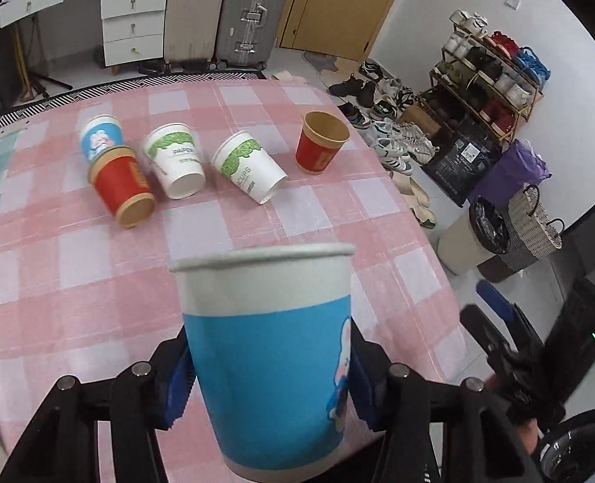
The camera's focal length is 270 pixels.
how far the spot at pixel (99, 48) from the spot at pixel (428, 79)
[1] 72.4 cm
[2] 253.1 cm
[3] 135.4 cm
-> [2] 253.1 cm
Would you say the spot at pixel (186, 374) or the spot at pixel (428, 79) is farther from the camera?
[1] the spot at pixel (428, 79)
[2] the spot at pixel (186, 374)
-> [1] the spot at pixel (428, 79)
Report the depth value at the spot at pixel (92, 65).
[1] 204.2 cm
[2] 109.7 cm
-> [2] 109.7 cm
